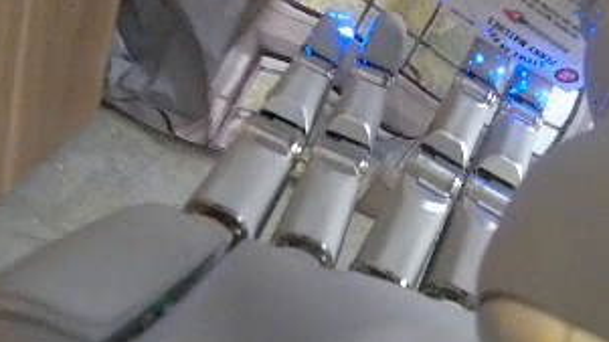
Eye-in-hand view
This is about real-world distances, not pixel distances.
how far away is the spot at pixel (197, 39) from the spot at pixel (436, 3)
28.3 centimetres
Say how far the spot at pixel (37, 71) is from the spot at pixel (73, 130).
11.5 centimetres
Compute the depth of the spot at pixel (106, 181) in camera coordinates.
55.5 centimetres
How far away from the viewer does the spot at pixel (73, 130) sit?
56.6 centimetres
